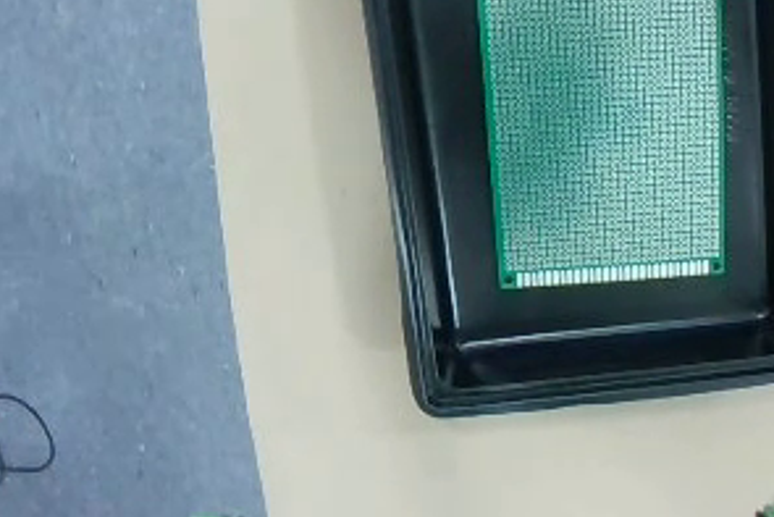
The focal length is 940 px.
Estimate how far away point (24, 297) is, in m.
1.292
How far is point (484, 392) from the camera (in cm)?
31.6
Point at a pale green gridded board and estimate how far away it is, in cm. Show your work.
Location: (602, 19)
Endpoints: (487, 115), (723, 99)
Size in pixels = sqrt((723 - 487)**2 + (115 - 99)**2) = 237 px
Real size ~ 7.9 cm
Depth = focal length * real size / size in pixels = 940 * 7.9 / 237 = 31.3 cm
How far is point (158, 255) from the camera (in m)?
1.263
